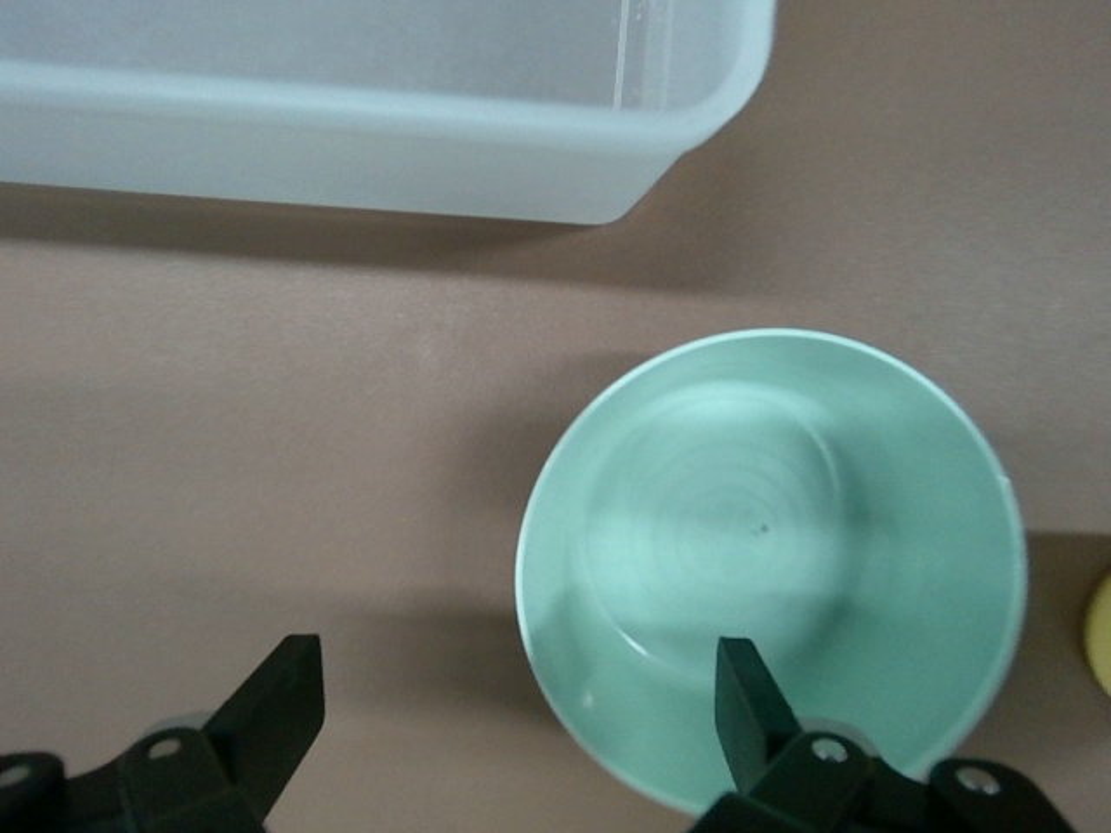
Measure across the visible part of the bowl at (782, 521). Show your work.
Real size ~ 12.1 cm
Edge pixels: (517, 603), (1021, 525)
Size in pixels = sqrt((1021 - 517)**2 + (603 - 525)**2) = 510 px
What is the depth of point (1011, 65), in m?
0.191
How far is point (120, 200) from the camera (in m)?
0.196
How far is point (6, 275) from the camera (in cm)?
19.6
